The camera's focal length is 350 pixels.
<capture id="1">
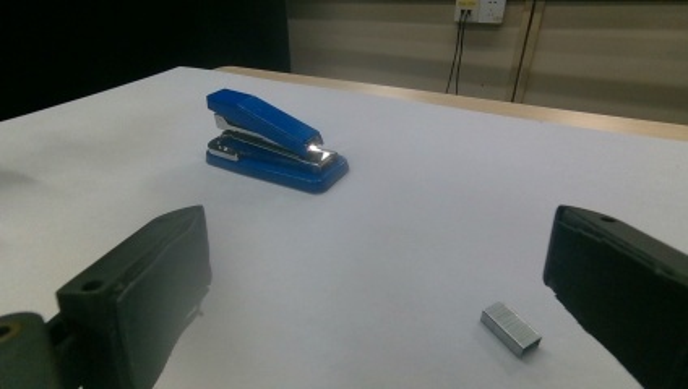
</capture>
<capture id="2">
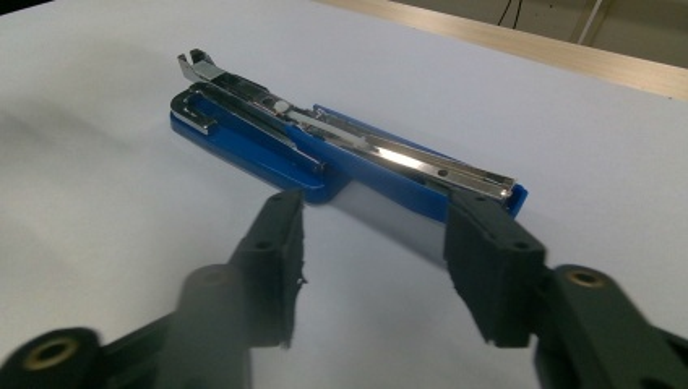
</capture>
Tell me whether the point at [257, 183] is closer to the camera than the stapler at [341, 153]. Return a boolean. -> False
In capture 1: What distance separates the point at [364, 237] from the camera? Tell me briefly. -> In camera coordinates, the point at [364, 237] has a depth of 23.1 cm.
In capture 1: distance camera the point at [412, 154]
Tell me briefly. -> In camera coordinates, the point at [412, 154] has a depth of 31.8 cm.
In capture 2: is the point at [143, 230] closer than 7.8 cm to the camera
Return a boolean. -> False
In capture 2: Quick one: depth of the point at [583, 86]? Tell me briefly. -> In camera coordinates, the point at [583, 86] has a depth of 25.0 cm.
